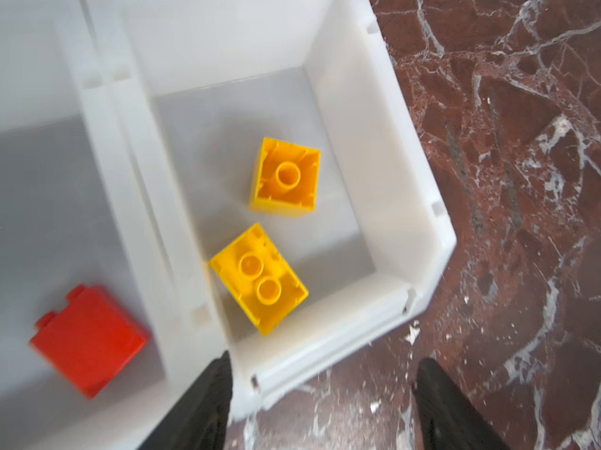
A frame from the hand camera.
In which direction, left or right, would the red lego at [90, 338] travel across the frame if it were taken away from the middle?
Left.
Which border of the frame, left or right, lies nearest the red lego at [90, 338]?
Left.
